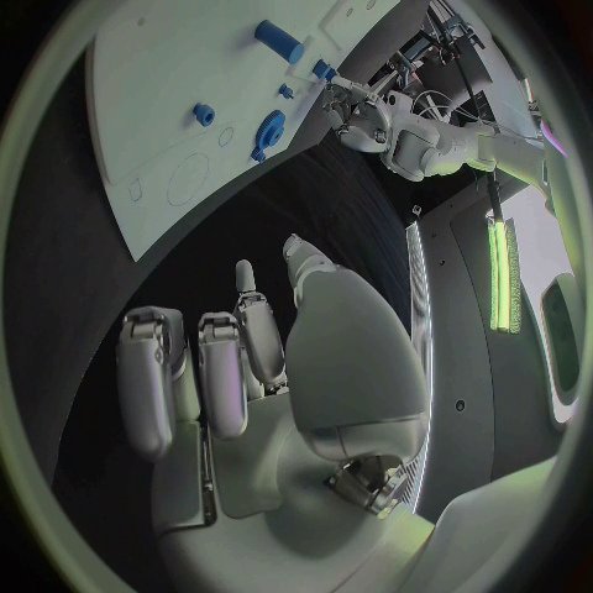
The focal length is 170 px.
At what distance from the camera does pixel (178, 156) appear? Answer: 11.6 centimeters.
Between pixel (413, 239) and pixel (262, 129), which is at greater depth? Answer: Pixel (413, 239).
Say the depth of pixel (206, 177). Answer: 18.5 centimeters.
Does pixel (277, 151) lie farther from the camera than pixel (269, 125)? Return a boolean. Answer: True
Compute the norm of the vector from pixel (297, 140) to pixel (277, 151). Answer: 13.3 centimeters.
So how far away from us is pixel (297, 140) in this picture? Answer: 41.6 centimeters.
